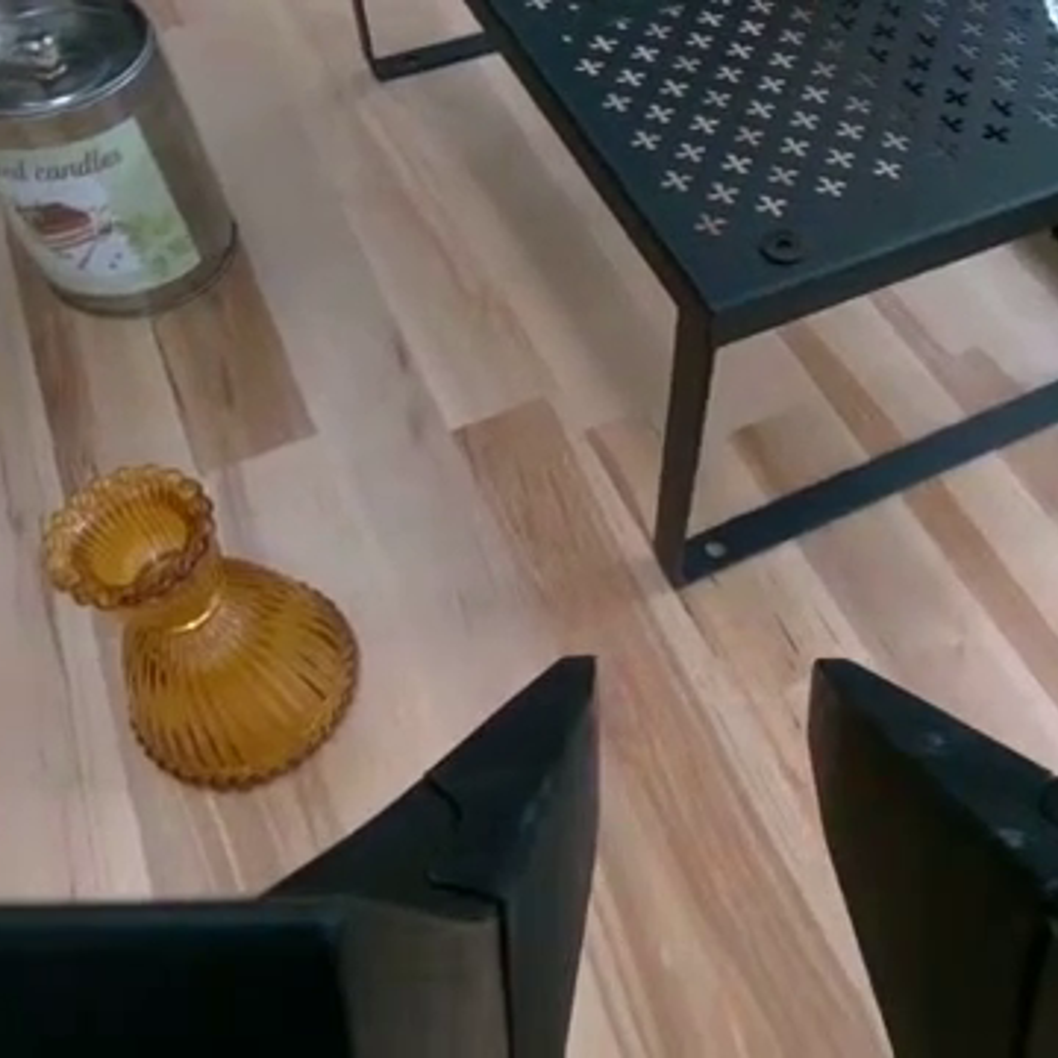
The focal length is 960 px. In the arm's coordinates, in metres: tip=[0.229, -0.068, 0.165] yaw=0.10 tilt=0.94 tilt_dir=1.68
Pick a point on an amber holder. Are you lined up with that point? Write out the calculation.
Amber holder: pixel (207, 630)
Spot straight below the gripper: (677, 962)
Error right in the image ≈ -0.120 m
Error up in the image ≈ 0.067 m
Image right, in the arm's axes = (cos(yaw), sin(yaw)) = (cos(0.10), sin(0.10)) = (0.995, 0.100)
Image up, in the arm's axes = (-sin(yaw), cos(yaw)) = (-0.100, 0.995)
Move = error right * image right + error up * image up = -0.120 * (0.995, 0.100) + 0.067 * (-0.100, 0.995) = (-0.126, 0.055) m
Goal = tip + move = (0.229, -0.068) + (-0.126, 0.055) = (0.103, -0.013) m
Distance to move = sqrt((-0.126)^2 + 0.055^2) = 0.137 m
Lined up (within 0.02 m)? 0.137 >= 0.02, so no
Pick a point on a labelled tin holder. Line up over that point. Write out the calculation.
Labelled tin holder: pixel (54, 145)
Spot straight below the gripper: (677, 962)
Error right in the image ≈ -0.199 m
Error up in the image ≈ 0.228 m
Image right, in the arm's axes = (cos(yaw), sin(yaw)) = (cos(0.10), sin(0.10)) = (0.995, 0.100)
Image up, in the arm's axes = (-sin(yaw), cos(yaw)) = (-0.100, 0.995)
Move = error right * image right + error up * image up = -0.199 * (0.995, 0.100) + 0.228 * (-0.100, 0.995) = (-0.221, 0.207) m
Goal = tip + move = (0.229, -0.068) + (-0.221, 0.207) = (0.008, 0.139) m
Distance to move = sqrt((-0.221)^2 + 0.207^2) = 0.303 m
Lined up to begin with (within 0.02 m)? 0.303 >= 0.02, so no
